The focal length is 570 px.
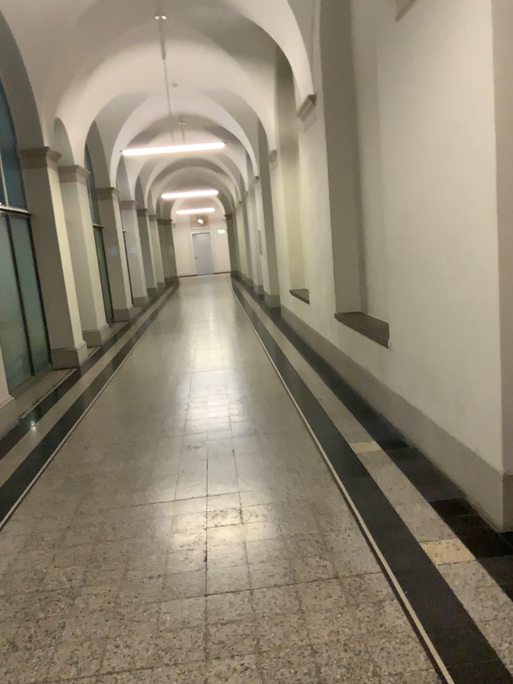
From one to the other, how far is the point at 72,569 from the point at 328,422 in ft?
8.05

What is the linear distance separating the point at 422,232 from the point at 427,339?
662 mm

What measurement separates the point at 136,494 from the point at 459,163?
2.71 meters

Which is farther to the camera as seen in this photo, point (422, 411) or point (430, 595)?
point (422, 411)

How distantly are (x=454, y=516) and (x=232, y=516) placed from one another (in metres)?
1.20

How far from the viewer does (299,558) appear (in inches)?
107

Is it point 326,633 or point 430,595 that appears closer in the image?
point 326,633

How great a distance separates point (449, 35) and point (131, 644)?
3.14 m

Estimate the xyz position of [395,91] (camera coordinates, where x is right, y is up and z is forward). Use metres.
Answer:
(0.90, 1.57, 3.66)

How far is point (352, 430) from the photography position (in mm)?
4434

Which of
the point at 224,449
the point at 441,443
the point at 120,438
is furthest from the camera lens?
the point at 120,438

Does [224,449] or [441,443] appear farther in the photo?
[224,449]

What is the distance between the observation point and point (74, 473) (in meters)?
4.06

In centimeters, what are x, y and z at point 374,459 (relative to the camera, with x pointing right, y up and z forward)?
(80, -84, 379)

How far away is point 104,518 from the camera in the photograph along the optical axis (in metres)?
3.32

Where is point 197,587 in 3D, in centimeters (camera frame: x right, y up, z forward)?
(-26, -115, 256)

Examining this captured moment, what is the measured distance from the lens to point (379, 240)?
4348 millimetres

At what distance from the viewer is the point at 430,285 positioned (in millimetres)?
3418

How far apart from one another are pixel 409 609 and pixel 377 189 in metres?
3.01

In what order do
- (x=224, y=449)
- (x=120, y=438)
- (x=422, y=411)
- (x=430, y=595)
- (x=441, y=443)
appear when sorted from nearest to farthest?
(x=430, y=595) < (x=441, y=443) < (x=422, y=411) < (x=224, y=449) < (x=120, y=438)

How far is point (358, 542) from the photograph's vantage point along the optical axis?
281cm

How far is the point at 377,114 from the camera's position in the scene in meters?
4.13

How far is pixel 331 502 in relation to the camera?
129 inches
